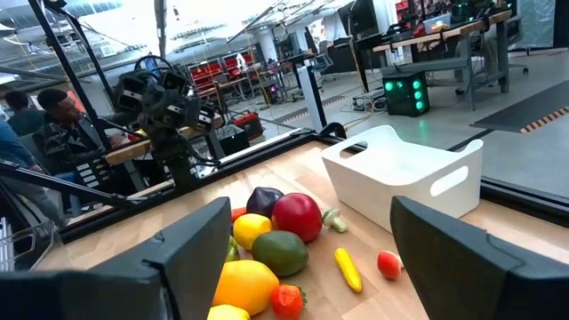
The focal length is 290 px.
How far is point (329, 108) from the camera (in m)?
4.982
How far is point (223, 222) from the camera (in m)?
0.095
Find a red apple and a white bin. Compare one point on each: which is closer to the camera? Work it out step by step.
Red apple: pixel (297, 218), depth ≈ 37.6 cm
White bin: pixel (400, 168), depth ≈ 49.3 cm
Depths: 37.6 < 49.3
Closer: red apple
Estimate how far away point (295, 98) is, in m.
5.007
